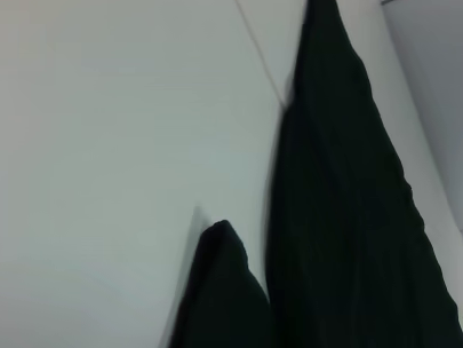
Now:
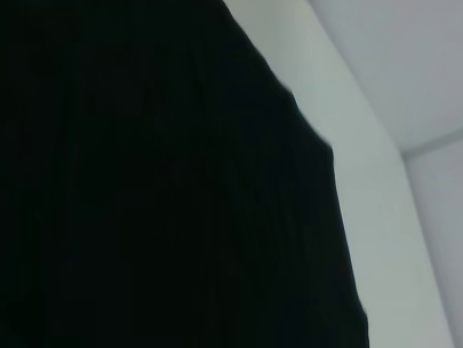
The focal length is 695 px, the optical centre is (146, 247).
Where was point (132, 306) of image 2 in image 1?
out of view
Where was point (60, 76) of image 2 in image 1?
[349, 237]
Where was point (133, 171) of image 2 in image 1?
[380, 323]
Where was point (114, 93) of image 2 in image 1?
[372, 262]
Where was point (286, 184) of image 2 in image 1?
out of view
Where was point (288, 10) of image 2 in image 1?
[453, 245]
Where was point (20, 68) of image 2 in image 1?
[334, 224]
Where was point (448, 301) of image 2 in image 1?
out of view
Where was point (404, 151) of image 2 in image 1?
out of view
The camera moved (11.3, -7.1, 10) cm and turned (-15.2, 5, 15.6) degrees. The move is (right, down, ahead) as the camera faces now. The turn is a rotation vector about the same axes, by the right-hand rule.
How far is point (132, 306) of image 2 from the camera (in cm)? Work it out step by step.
In image 1: out of view, so can't triangulate
Depth ~ 32.8 cm
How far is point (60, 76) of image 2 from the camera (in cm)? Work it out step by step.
In image 1: (349, 237)
Lens distortion: small
Corrected for the turn = (349, 237) rotated by (15.2, -5, -15.6) degrees = (257, 3)
Shift in x = 257 - 60 = 197 px
Pixels from centre = 257 - 146 = 111 px
Depth = (focal length * move right - pixels from centre * move ahead) / shift = (695 * 11.3 - 111 * 10) / 197 = (7853.5 - 1110) / 197 = 6743.5 / 197 = 34.2 cm
